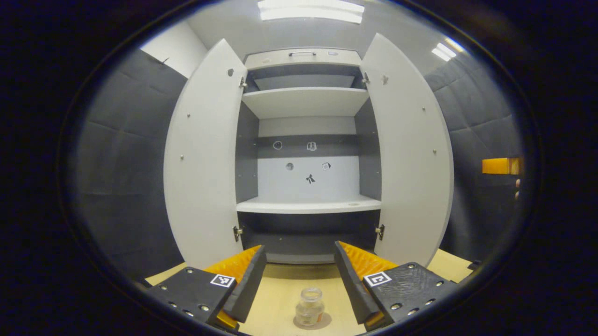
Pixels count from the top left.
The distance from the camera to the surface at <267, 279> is 429 millimetres.
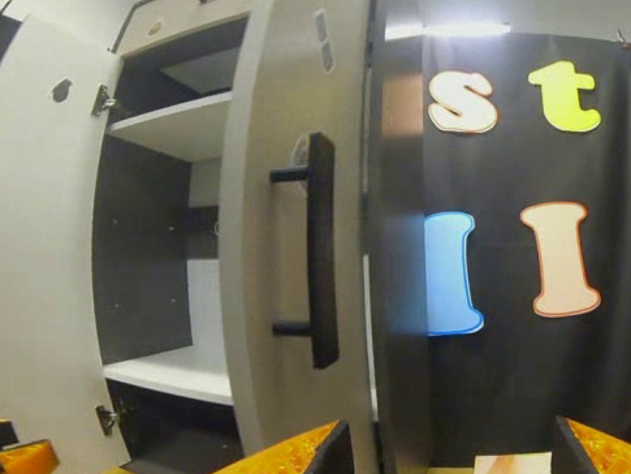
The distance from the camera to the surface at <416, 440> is 526 millimetres.
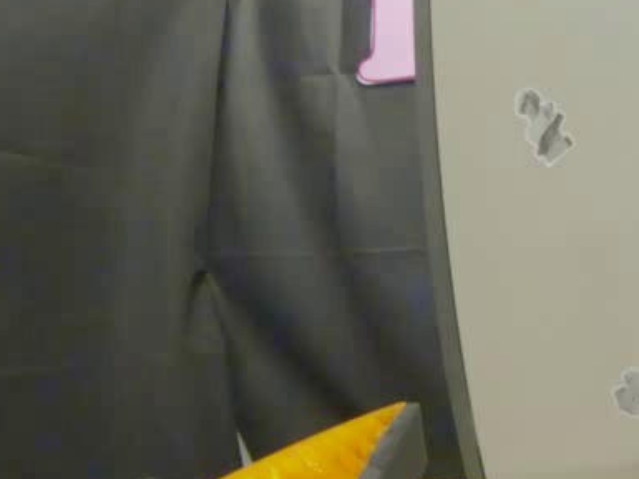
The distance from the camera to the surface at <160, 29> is 988 millimetres.
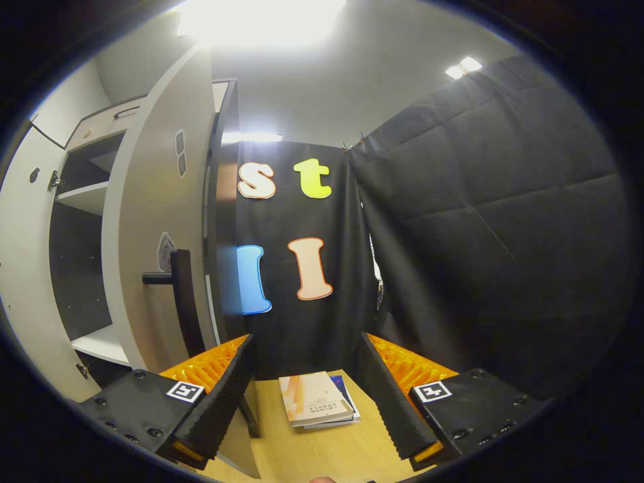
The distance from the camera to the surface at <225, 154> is 384 millimetres.
